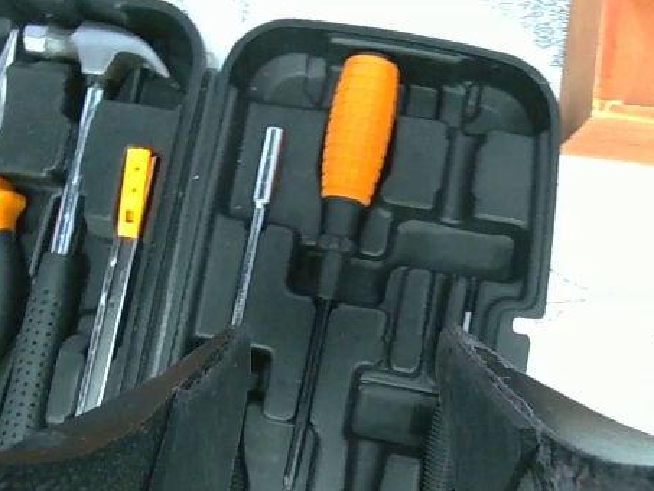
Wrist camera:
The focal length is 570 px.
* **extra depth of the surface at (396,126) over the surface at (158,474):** 6 inches
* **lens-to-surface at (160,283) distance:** 9 inches
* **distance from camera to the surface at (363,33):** 9 inches
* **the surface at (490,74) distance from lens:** 9 inches
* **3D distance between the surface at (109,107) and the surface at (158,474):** 8 inches
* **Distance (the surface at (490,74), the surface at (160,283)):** 6 inches
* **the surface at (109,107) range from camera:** 10 inches
